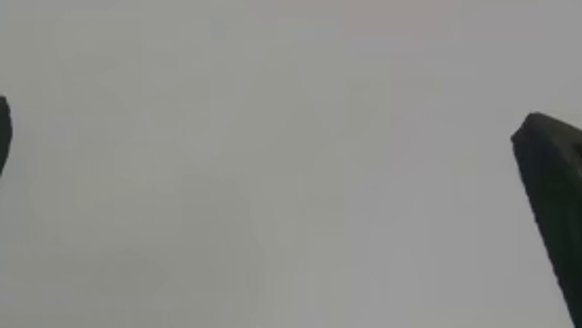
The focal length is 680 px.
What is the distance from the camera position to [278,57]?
37.5cm

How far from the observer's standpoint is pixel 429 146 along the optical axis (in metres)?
0.337

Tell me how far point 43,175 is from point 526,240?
0.209 m

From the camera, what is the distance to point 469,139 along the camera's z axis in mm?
345

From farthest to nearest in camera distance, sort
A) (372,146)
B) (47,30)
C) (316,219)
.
(47,30) > (372,146) > (316,219)

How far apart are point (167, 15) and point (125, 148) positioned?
0.378 feet

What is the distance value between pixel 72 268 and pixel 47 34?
165 millimetres

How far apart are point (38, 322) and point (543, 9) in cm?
35.7

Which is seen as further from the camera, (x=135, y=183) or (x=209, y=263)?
(x=135, y=183)

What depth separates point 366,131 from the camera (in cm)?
33.9

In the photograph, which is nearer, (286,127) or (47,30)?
(286,127)

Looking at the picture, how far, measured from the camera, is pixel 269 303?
0.258 metres

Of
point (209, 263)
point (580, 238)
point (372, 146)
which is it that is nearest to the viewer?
point (580, 238)

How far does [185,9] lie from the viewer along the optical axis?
0.400 metres

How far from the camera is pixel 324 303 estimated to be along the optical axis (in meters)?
0.262

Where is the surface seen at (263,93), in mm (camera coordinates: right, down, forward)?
(-15, -36, 350)

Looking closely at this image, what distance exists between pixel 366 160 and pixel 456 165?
0.139ft

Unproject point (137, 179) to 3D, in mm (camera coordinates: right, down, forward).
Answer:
(-68, 7, 295)

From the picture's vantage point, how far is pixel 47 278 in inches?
9.94

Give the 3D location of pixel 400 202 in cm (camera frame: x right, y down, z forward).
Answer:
(4.6, 1.7, 30.7)

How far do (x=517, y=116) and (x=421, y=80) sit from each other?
51 mm

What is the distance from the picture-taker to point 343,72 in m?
0.372
